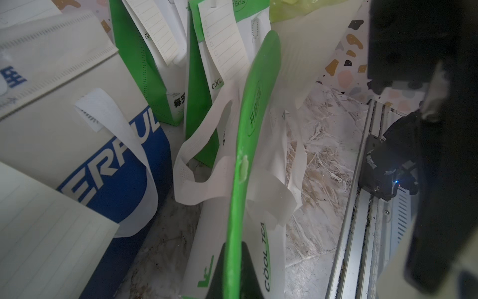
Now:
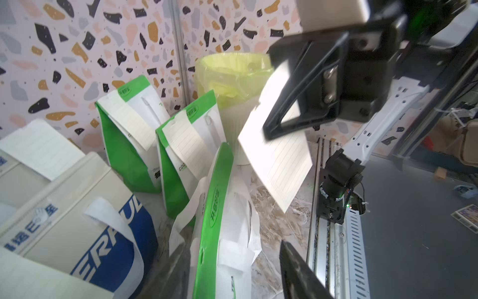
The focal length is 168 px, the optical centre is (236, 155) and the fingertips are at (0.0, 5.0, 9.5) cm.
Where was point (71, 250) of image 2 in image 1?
[60, 157]
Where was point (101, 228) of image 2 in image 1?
[103, 137]
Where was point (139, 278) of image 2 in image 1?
[150, 213]
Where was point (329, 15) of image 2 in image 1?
out of view
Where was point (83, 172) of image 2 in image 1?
[70, 35]
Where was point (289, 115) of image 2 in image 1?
out of view
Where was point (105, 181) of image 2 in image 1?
[109, 68]
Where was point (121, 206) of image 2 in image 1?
[133, 116]
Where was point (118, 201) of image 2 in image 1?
[129, 107]
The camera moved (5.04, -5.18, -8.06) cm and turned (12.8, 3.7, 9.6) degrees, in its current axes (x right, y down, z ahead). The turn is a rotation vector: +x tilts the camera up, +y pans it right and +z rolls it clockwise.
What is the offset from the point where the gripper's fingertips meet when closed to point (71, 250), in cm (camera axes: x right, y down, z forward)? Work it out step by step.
Same point in image 1: (60, 157)
Lens distortion: small
With the camera's turn undone = (60, 157) rotated by (-12.8, -3.7, -9.6) degrees = (32, 232)
Disparity in x = 32 - 71 = -39 px
Pixels from centre = 32 - 236 = -204 px
Depth = (focal length * move right - pixels from centre * move ahead) / disparity = (168 * 5.04 - (-204) * (-8.06)) / (-39) = (846.72 - 1644.24) / (-39) = -797.52 / (-39) = 20.4 cm
Right of the camera ≈ -20.1 cm
Down from the camera ≈ 10.8 cm
From the fingertips = (right, down, depth) - fingertips = (-20.1, 10.8, 20.4) - (0.0, 5.0, 9.5) = (-20.1, 5.8, 10.9) cm
Would the fingertips close on that exact spot? no
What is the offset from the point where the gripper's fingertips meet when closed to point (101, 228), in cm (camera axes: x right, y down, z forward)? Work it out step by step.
Same point in image 1: (103, 137)
Lens distortion: small, but non-square pixels can throw off triangulation
Depth by eye ≈ 22.6 cm
Right of the camera ≈ -18.2 cm
Down from the camera ≈ 9.2 cm
From the fingertips = (right, down, depth) - fingertips = (-18.2, 9.2, 22.6) - (0.0, 5.0, 9.5) = (-18.2, 4.2, 13.1) cm
Would the fingertips close on that exact spot? no
